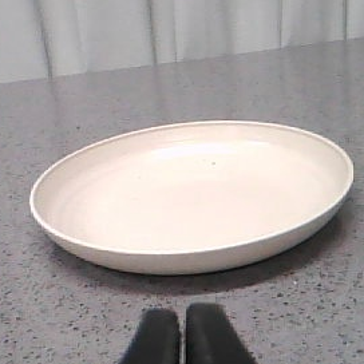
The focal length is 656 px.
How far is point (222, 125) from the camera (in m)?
0.49
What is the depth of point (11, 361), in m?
0.29
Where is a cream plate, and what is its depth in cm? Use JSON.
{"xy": [190, 194], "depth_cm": 41.8}
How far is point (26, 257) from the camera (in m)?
0.37
